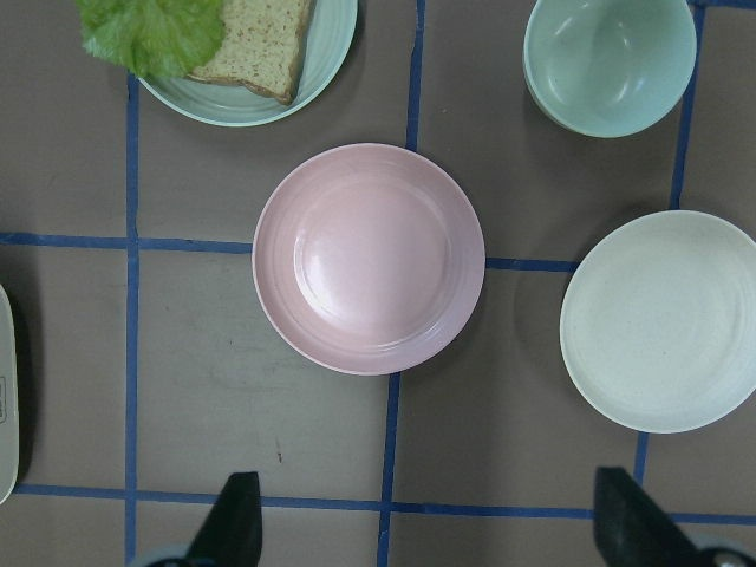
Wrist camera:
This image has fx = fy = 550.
What lateral offset do the fingertips have to make up to be aligned with the pink plate seen at (369, 256)?
0.024 metres to the left

Hey, is the cream plate seen at (657, 330) within 0.3 metres of your fingertips right now? True or false?
false

Gripper-frame vertical error to the pink plate seen at (369, 256)?
0.048 metres up

What's the approach-axis offset to the pink plate seen at (369, 256) from the fingertips?
around 0.337 metres

